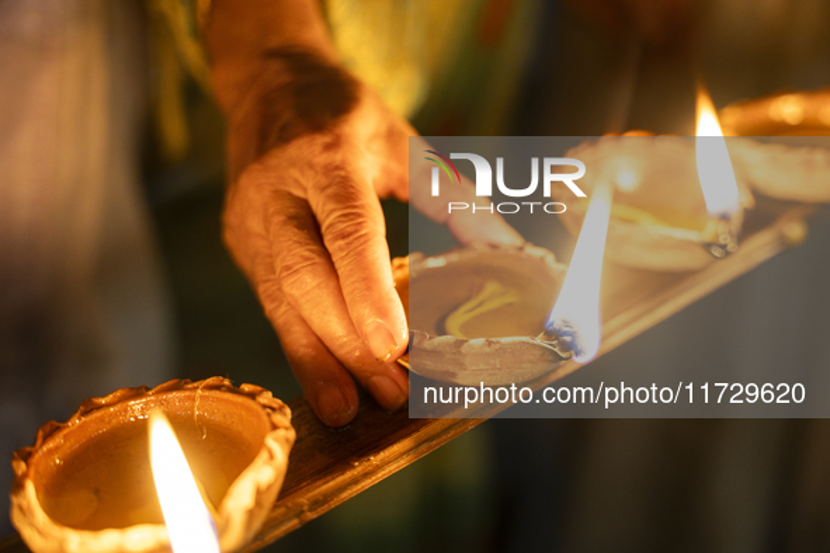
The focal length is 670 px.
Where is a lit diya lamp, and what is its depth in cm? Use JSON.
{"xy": [503, 308], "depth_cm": 22.9}
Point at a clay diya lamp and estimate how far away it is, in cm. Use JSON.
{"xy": [655, 202], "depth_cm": 29.2}
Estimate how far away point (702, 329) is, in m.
0.353
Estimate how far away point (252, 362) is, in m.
0.406
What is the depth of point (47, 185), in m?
0.324
